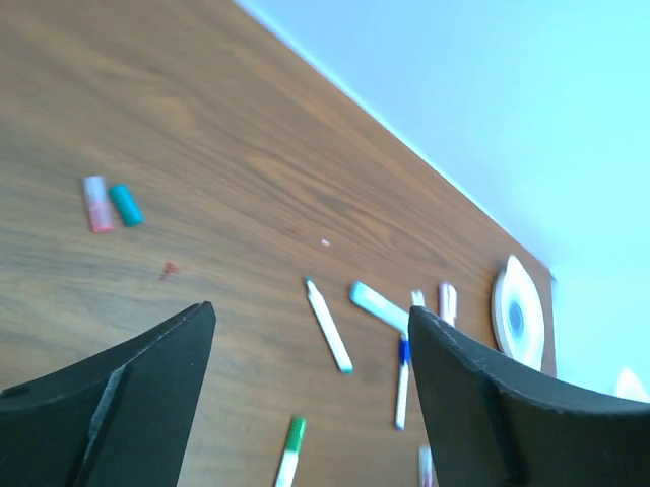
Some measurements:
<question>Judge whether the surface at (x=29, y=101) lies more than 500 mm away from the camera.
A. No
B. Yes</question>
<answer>A</answer>
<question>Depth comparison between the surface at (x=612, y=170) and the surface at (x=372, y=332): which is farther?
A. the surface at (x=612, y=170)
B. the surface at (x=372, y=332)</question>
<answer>A</answer>
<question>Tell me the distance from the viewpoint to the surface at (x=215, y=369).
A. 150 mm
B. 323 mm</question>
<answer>B</answer>
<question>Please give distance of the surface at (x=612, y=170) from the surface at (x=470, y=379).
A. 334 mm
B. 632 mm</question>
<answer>B</answer>
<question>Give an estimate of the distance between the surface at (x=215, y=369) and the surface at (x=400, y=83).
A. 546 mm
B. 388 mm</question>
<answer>B</answer>
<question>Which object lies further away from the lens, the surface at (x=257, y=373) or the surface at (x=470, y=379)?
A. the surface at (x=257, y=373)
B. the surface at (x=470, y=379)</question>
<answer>A</answer>
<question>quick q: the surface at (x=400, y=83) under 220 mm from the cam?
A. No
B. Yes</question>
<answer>A</answer>
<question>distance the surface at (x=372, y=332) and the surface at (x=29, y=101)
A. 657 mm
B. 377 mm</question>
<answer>B</answer>
